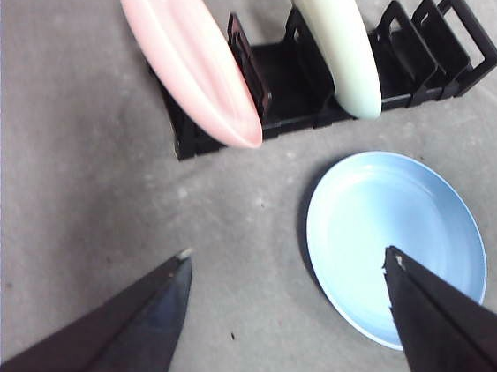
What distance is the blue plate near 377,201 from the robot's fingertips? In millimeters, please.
335mm

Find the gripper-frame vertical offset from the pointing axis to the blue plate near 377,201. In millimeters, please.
Down: 123mm

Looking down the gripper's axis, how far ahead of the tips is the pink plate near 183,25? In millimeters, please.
301mm

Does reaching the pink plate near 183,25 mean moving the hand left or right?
Left

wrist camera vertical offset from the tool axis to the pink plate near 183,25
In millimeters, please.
Up: 62mm

